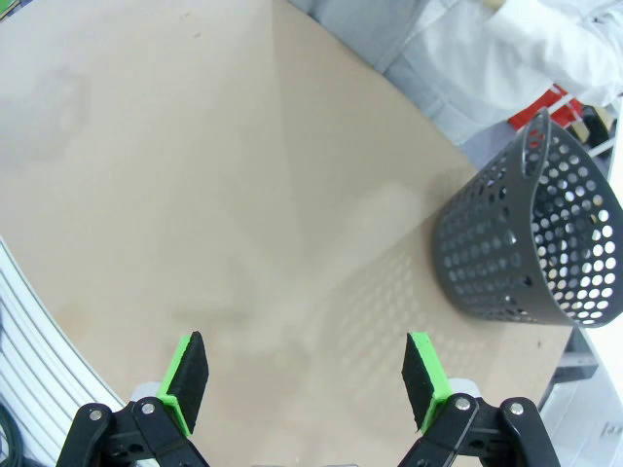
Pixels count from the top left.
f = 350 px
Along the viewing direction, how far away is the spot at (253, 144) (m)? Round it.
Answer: About 0.44 m.
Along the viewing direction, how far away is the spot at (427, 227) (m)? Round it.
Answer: About 0.48 m.
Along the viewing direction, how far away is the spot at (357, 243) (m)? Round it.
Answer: About 0.45 m.
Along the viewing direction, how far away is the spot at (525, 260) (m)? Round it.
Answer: About 0.30 m.
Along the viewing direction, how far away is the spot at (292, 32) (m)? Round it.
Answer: About 0.51 m.
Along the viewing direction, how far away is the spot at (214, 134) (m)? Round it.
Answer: About 0.43 m.
